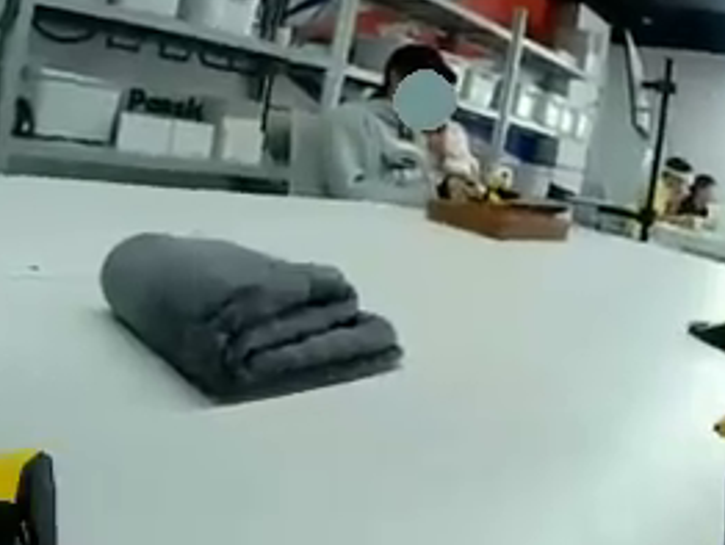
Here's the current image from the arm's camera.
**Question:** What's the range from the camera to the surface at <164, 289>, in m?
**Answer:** 0.388 m.

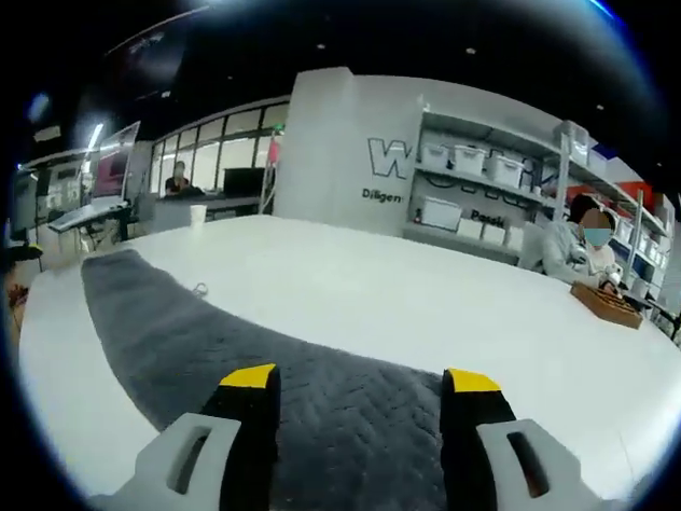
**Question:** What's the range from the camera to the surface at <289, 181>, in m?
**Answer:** 2.712 m.

